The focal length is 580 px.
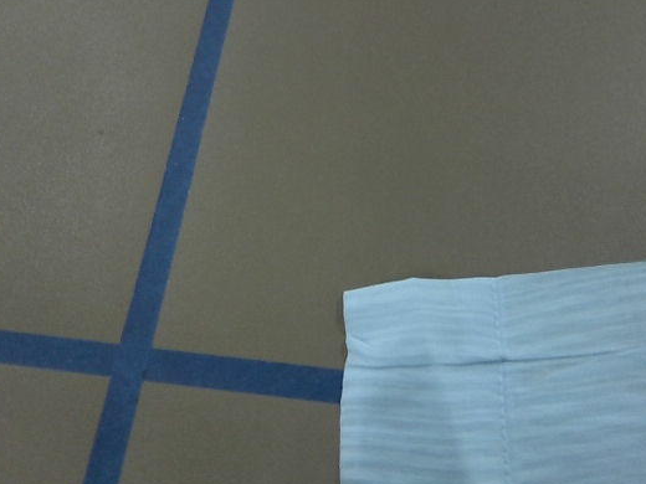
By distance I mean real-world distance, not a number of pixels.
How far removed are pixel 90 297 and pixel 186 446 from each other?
0.186ft

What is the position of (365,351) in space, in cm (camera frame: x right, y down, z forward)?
(1.3, 3.3, 17.6)

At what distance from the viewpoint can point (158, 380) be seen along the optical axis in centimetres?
17.7

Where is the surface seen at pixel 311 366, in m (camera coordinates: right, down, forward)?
(-0.003, 0.038, 0.176)

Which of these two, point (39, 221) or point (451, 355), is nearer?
point (451, 355)

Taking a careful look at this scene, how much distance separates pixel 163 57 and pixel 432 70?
0.102 meters

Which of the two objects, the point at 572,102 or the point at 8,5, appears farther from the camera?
the point at 8,5

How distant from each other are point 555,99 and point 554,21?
0.121 ft

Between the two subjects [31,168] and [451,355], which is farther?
[31,168]

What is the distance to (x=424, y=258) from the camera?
18.7 cm

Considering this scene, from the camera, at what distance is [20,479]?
0.552 feet

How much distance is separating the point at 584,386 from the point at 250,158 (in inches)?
5.11

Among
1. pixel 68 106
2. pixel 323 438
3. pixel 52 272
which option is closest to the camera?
pixel 323 438

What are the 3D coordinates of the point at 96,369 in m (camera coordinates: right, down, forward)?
(-0.069, 0.039, 0.179)

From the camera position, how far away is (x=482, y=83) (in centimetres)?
21.0

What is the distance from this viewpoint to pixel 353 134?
0.205 metres

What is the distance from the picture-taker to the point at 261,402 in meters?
0.173

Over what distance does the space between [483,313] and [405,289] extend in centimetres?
2.5

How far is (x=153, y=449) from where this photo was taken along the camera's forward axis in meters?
0.170

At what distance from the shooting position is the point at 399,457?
165 millimetres

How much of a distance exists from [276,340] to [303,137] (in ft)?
0.239

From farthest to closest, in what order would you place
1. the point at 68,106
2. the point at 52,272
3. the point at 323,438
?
the point at 68,106
the point at 52,272
the point at 323,438

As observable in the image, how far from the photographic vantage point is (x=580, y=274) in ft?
0.597
